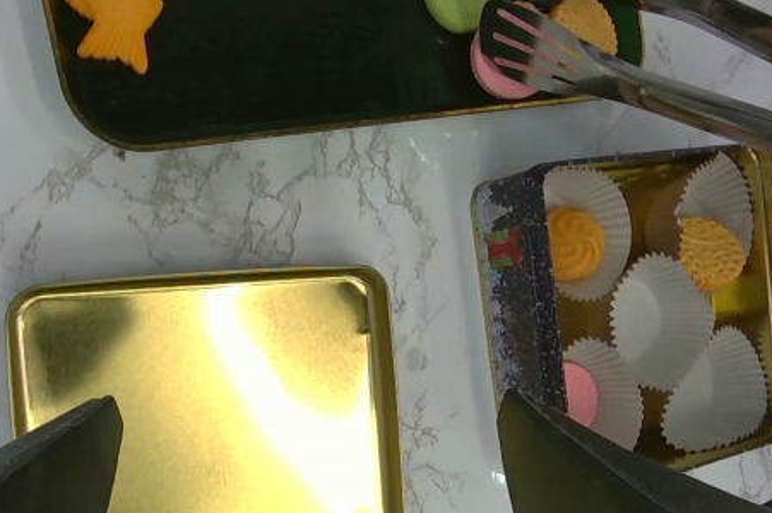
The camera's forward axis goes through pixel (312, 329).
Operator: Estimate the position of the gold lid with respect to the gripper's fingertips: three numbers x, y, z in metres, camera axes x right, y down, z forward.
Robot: [-0.048, 0.036, 0.161]
